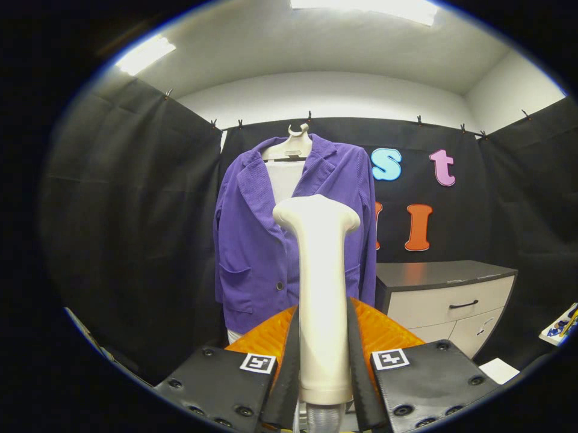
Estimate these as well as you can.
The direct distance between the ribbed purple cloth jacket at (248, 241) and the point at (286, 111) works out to 62 inches.
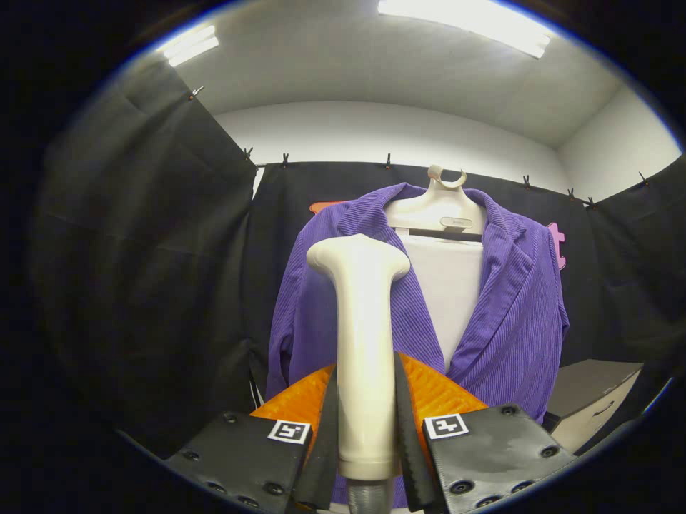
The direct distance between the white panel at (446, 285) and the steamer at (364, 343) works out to 7 inches.
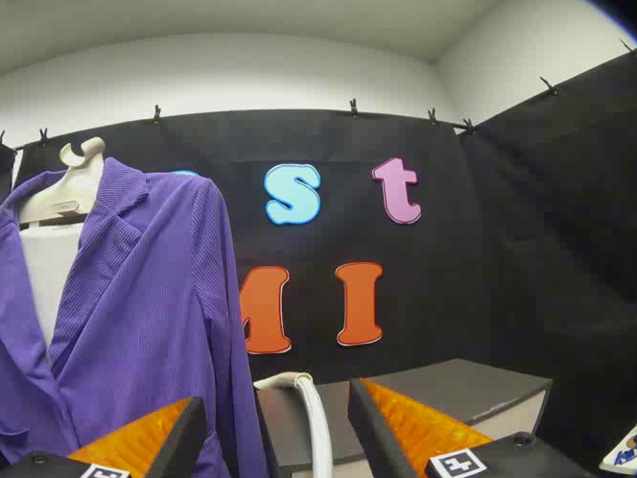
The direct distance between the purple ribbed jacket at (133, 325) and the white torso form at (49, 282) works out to 5 inches.
